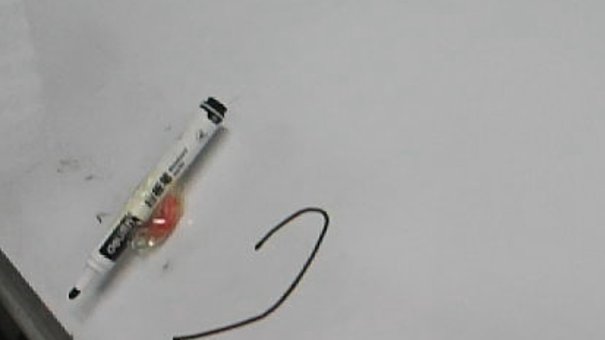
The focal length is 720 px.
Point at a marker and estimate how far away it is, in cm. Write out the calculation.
Pixel: (207, 123)
Opposite edges: (69, 298), (220, 103)
Apparent size = sqrt((220 - 69)^2 + (298 - 103)^2) = 247 px
True size ≈ 13.6 cm
Distance from the camera = focal length * true size / apparent size = 720 * 13.6 / 247 = 39.6 cm
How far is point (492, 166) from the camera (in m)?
0.33
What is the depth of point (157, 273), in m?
0.40
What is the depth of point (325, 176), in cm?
37.0
